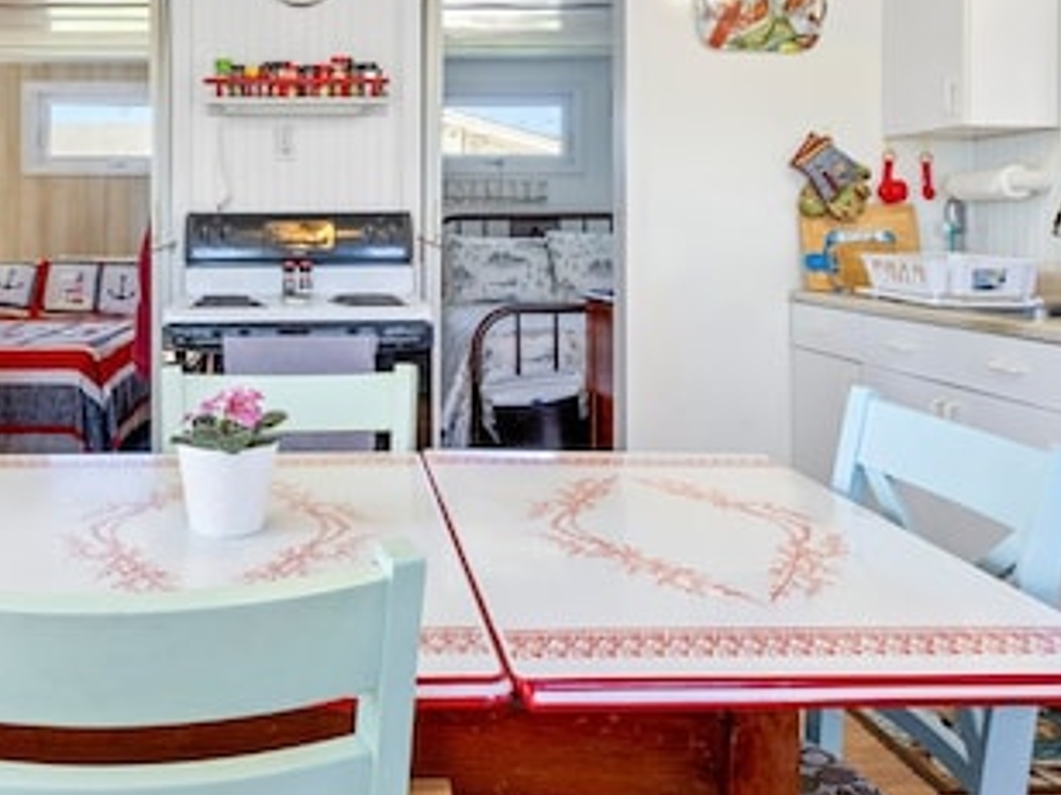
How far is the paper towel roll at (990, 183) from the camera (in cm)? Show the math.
Endpoints: (944, 182), (1050, 182)
Physical size ≈ 31.6 cm
Size in the image = 1050 − 944 = 106 px
Focal length ≈ 1470 px
Depth = focal length × physical size / size in the image = 1470 × 31.6 / 106 = 438.2 cm
